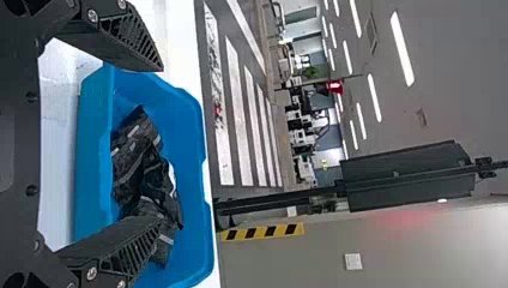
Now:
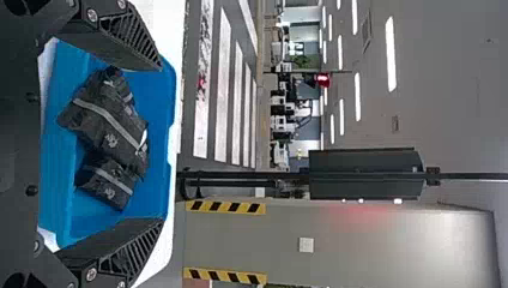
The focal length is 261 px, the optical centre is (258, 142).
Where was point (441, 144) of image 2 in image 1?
[479, 131]
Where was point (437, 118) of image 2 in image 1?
[468, 104]
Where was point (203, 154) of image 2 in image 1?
[230, 181]
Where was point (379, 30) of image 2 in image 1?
[384, 28]
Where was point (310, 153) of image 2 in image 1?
[342, 163]
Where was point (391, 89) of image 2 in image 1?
[409, 84]
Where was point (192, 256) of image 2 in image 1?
out of view
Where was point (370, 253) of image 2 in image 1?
[426, 262]
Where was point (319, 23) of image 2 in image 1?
[321, 33]
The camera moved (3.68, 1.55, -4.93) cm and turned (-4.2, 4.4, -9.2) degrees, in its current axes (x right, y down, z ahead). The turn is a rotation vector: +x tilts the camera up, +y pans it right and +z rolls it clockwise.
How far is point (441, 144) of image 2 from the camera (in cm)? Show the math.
In image 1: (479, 131)
Lens distortion: small
With the camera's turn undone = (479, 131) rotated by (4.2, -4.4, 9.2) degrees = (447, 145)
Disparity in x = 447 - 441 = 6 px, too small to triangulate
Estimated depth ≈ 293.3 cm
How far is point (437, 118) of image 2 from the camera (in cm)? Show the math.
In image 1: (468, 104)
Lens distortion: small
With the camera's turn undone = (468, 104) rotated by (4.2, -4.4, 9.2) degrees = (443, 118)
Disparity in x = 443 - 437 = 6 px, too small to triangulate
Estimated depth ≈ 301.5 cm
